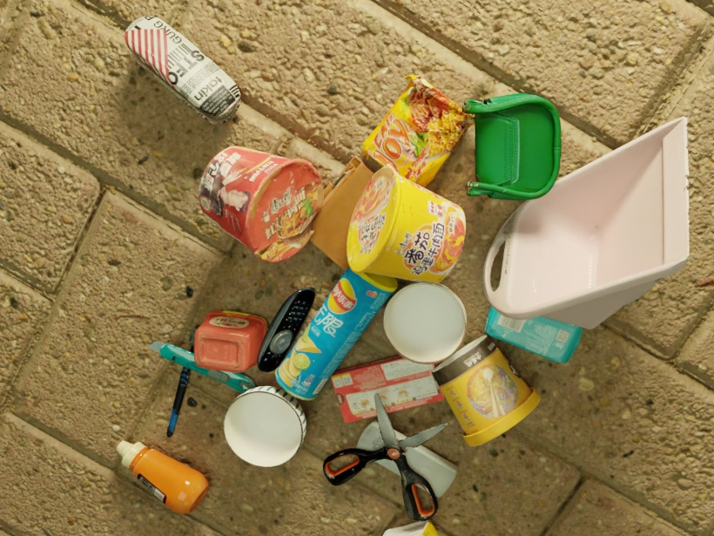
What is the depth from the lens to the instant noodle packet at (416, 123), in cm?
104.1
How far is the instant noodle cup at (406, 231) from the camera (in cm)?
101.3
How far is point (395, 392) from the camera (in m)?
1.13
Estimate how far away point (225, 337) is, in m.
1.08
